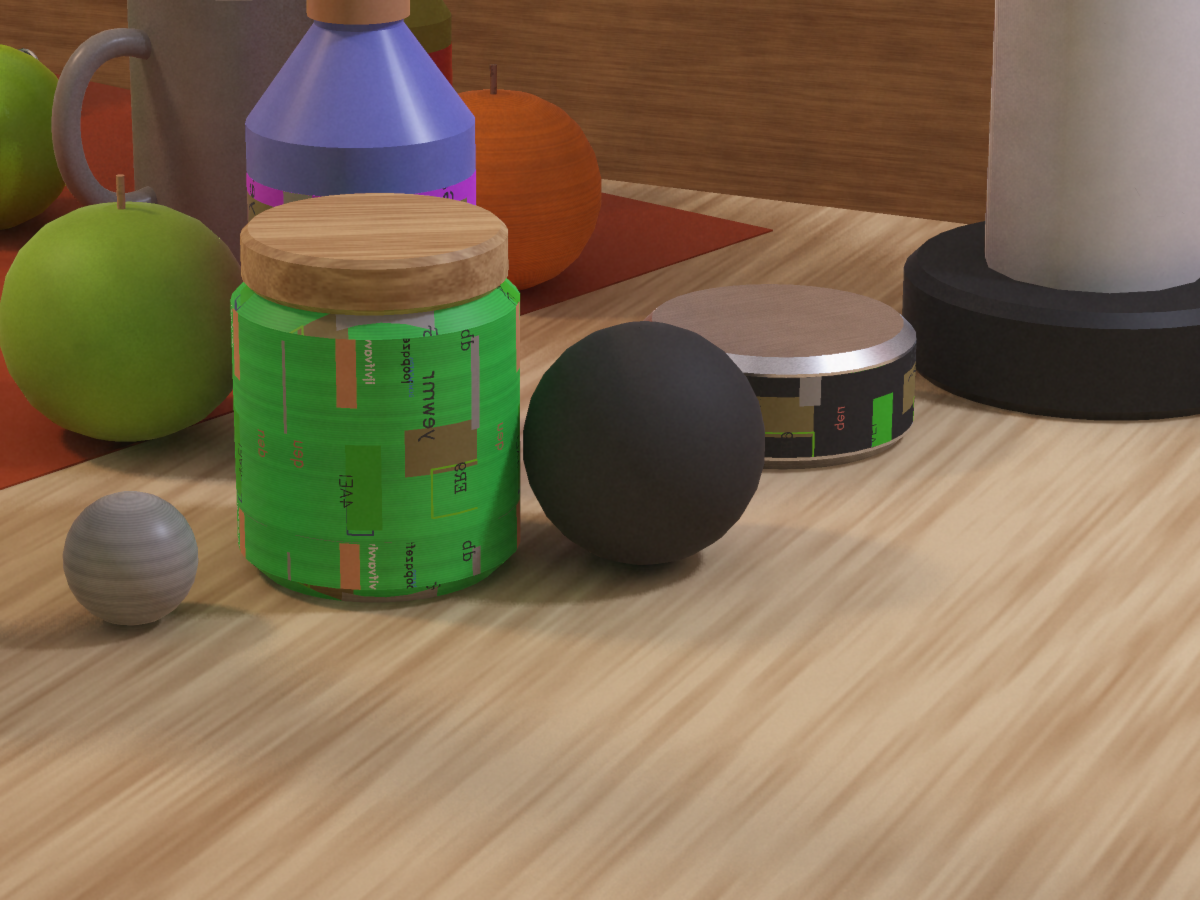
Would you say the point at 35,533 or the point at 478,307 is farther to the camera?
the point at 35,533

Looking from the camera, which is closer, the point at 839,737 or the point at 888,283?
the point at 839,737

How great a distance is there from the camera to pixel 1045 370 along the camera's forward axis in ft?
3.448

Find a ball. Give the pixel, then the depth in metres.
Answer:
(130,558), 0.871 metres

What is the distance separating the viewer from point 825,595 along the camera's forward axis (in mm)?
915

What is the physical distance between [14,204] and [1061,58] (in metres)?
0.401

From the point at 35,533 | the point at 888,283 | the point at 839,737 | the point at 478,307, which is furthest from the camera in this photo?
the point at 888,283

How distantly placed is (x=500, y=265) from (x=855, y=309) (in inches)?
7.10

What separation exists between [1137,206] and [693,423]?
0.732ft

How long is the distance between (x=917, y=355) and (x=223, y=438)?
8.87 inches

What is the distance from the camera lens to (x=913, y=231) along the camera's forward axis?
4.146 feet

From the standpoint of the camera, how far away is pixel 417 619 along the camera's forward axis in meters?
0.897

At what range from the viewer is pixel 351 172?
964 mm

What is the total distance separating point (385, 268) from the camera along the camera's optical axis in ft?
2.870

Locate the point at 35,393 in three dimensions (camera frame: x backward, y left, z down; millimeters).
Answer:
(-1008, 168, -17)

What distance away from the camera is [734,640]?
884mm

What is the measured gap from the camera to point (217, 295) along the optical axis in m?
1.005

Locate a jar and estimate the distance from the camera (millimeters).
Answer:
(376, 396), 883 millimeters

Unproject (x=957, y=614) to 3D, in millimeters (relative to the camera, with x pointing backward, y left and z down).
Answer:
(-902, -95, 44)
